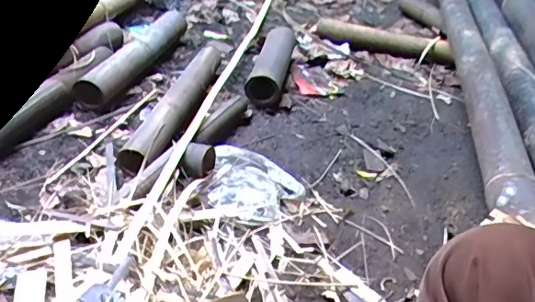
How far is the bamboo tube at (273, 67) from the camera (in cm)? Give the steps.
Edge pixels: (281, 26), (258, 107)
True size ≈ 21.9 cm
Apparent size = √((281 - 258)² + (107 - 26)²) = 84 px
Focal length ≈ 520 px
Distance from the camera = focal length × true size / apparent size = 520 × 21.9 / 84 = 135.6 cm
